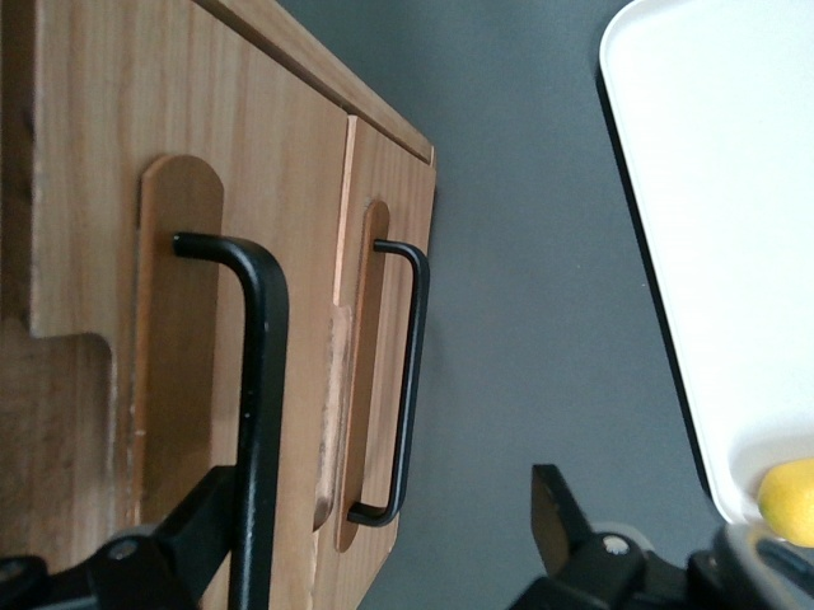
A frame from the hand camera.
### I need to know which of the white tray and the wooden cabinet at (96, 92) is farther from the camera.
the white tray

